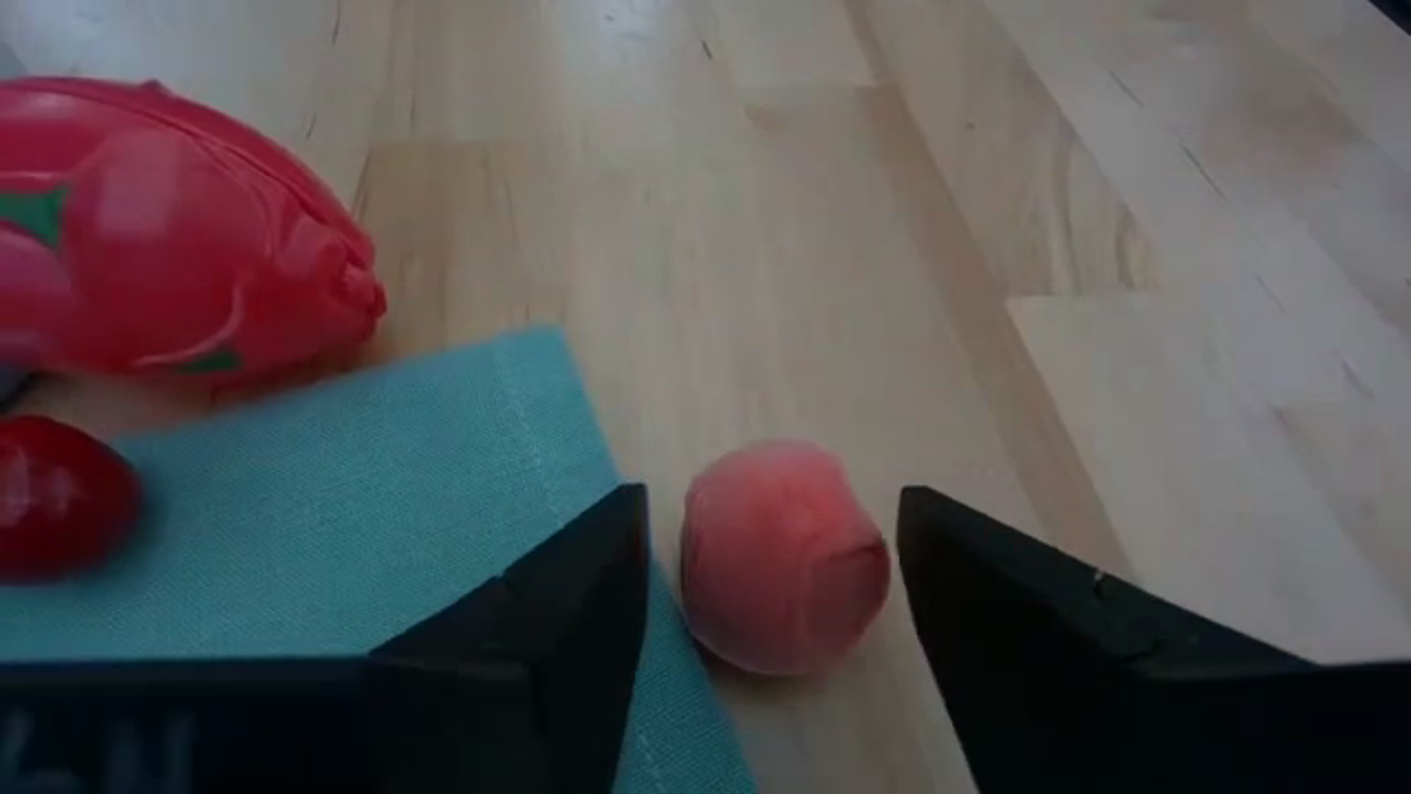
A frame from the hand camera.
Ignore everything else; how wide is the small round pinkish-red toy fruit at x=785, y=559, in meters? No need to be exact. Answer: 0.03 meters.
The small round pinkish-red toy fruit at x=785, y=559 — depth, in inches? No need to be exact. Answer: 4 inches.
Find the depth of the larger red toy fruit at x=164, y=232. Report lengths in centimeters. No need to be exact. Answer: 10 centimeters.
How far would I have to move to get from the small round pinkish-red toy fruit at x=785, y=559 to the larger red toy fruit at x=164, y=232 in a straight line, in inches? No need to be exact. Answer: 4 inches.
